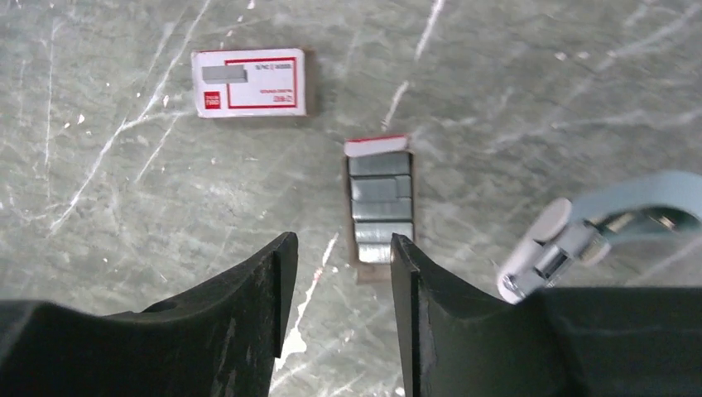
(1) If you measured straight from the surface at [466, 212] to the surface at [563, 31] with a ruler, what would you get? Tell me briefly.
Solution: Estimated: 0.107 m.
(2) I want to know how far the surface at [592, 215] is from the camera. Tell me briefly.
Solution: Depth: 0.163 m.
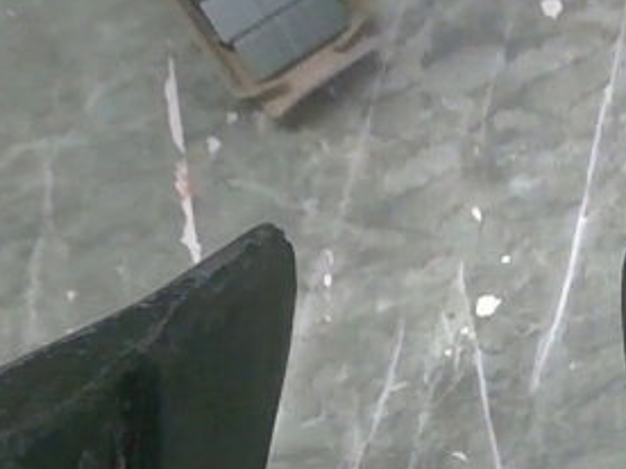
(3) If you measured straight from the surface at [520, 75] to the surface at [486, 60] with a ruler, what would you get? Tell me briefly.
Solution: Estimated: 0.013 m.
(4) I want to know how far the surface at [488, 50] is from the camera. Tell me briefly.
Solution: Depth: 0.291 m.
